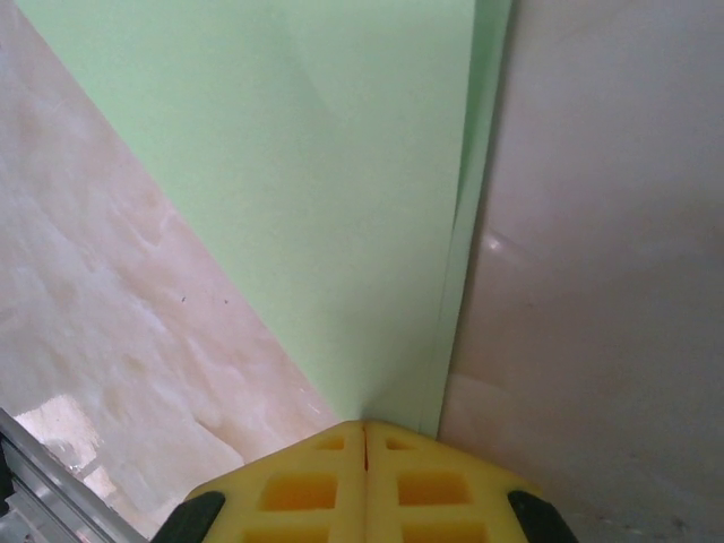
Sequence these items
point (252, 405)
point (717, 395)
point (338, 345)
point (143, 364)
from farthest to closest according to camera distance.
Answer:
point (143, 364) > point (252, 405) > point (338, 345) > point (717, 395)

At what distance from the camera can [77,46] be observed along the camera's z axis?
0.11 meters

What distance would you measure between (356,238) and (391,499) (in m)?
0.04

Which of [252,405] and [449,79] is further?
[252,405]

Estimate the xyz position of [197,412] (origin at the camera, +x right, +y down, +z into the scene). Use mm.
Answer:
(-47, 39, 127)

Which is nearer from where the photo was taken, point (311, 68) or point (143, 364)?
point (311, 68)

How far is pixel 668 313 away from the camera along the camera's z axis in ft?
0.19

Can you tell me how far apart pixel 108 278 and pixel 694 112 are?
0.465 feet

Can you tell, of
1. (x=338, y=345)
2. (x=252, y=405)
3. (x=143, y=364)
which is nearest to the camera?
(x=338, y=345)

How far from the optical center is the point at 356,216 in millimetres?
78

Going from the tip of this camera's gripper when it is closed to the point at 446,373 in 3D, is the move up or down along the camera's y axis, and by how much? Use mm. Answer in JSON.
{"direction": "up", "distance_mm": 18}

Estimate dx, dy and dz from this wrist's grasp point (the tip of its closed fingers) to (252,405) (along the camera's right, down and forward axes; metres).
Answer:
(-0.028, -0.003, 0.019)

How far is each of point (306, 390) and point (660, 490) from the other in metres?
0.07

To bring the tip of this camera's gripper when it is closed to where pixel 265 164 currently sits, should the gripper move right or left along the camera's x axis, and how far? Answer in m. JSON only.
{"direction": "left", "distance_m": 0.019}

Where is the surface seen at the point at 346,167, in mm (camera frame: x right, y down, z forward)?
(-3, -18, 76)

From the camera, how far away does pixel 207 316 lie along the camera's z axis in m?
0.11

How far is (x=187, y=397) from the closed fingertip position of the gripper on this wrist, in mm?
62

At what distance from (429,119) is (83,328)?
0.14 metres

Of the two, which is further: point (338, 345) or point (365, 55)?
point (338, 345)

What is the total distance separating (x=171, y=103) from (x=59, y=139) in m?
0.05

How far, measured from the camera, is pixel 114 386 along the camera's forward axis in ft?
0.49

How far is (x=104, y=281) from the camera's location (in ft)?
0.44

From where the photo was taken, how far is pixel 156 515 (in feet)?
0.54

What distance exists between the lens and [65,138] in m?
0.12

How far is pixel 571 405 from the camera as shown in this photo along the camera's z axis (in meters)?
0.07

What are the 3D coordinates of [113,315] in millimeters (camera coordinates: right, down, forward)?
(-77, 12, 137)
